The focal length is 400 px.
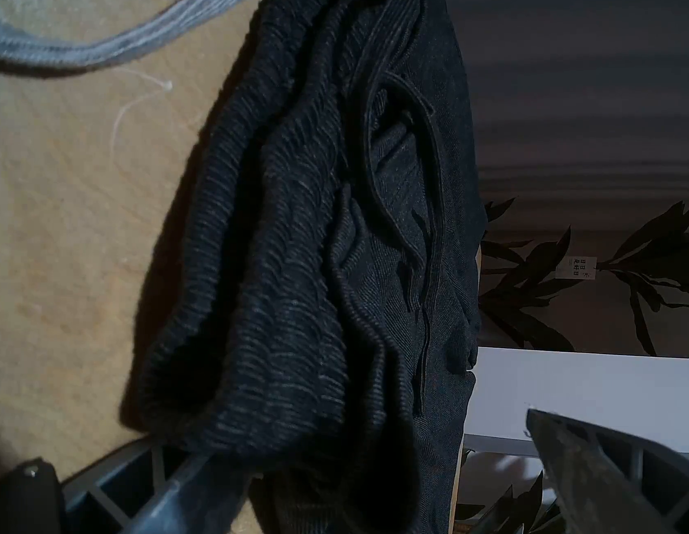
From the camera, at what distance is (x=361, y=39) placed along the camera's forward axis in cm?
13.9

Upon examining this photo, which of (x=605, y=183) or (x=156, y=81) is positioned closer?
(x=156, y=81)

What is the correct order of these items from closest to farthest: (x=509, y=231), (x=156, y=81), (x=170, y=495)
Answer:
(x=170, y=495), (x=156, y=81), (x=509, y=231)

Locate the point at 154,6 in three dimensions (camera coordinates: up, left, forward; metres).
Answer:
(0.060, 0.045, 0.089)

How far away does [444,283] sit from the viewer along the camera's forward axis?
30.9 centimetres

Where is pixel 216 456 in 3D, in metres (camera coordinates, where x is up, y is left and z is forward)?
(-0.040, 0.028, 0.082)

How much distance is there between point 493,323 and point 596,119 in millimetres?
680

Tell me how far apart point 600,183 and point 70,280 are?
141.5 centimetres

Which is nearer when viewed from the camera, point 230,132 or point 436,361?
point 230,132

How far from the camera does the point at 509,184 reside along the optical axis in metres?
1.28

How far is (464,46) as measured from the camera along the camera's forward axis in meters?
0.92

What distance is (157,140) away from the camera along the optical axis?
95 mm

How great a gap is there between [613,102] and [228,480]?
1.20 m

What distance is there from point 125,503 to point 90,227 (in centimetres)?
5.3

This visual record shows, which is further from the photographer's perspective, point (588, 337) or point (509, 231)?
point (509, 231)

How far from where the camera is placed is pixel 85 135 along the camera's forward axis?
7.8cm

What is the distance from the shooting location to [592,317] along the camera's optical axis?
119.4cm

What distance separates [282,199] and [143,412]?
59 millimetres

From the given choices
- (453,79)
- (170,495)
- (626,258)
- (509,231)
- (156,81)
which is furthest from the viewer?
(509,231)

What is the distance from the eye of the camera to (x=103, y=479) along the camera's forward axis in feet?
0.23

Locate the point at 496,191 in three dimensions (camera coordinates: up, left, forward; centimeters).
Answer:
(26.6, -50.7, 131.8)

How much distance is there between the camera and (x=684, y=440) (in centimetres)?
64.2

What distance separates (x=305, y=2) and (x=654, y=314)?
1.51 m
